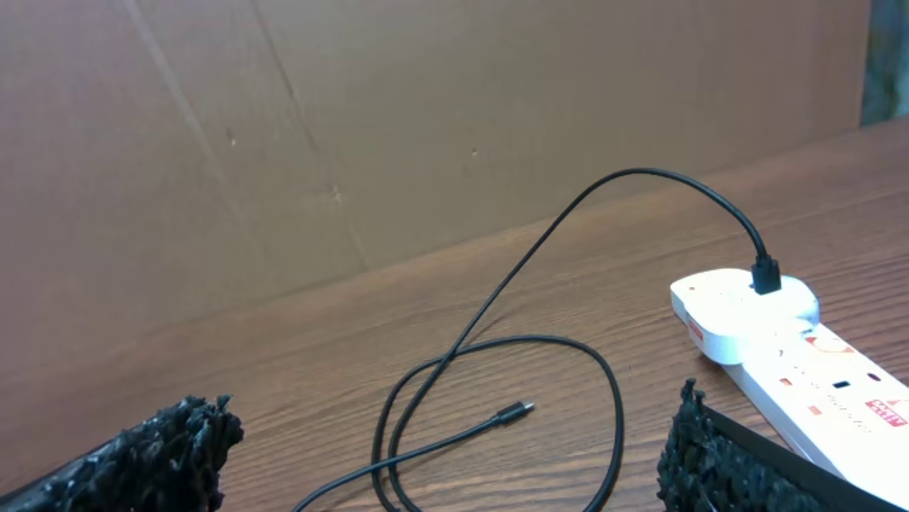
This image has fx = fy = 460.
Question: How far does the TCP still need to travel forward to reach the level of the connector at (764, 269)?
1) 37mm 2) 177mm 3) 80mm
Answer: 2

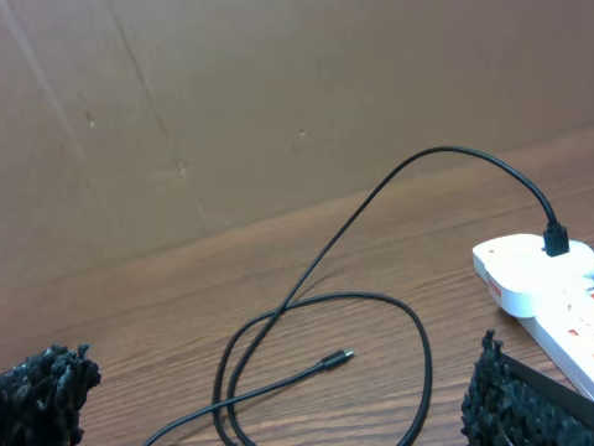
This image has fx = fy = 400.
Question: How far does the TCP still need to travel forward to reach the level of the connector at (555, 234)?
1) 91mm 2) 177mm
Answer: 2

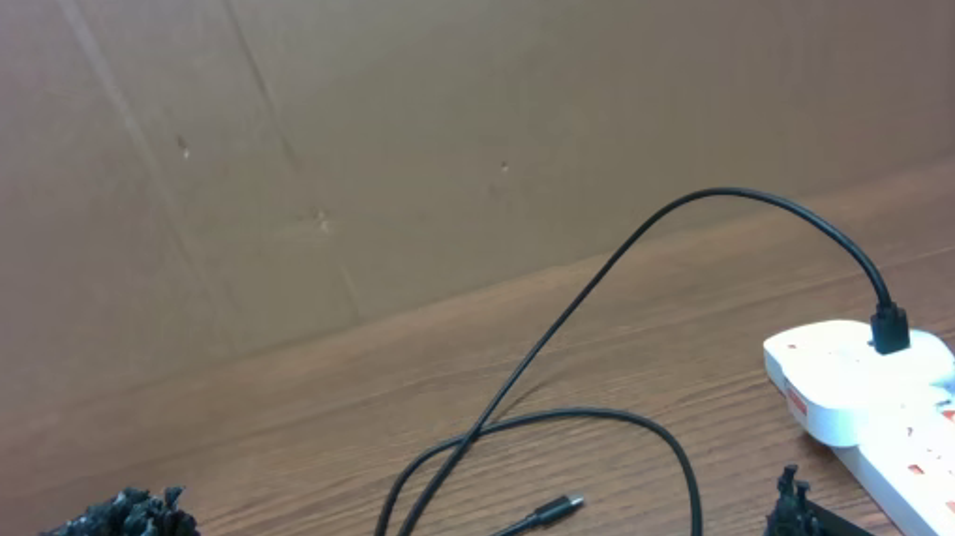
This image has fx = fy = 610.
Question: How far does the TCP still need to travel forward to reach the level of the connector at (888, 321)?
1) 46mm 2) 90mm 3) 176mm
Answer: 3

